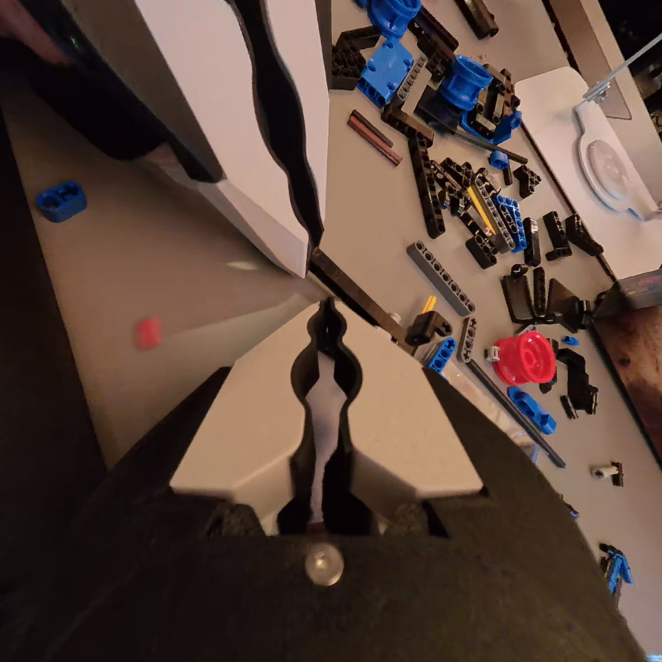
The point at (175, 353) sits 12.8 centimeters from the camera.
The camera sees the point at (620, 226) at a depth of 32.6 centimeters.
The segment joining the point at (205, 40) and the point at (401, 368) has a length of 9.6 centimeters.
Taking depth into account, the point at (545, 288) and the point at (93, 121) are 27.8 centimeters apart.
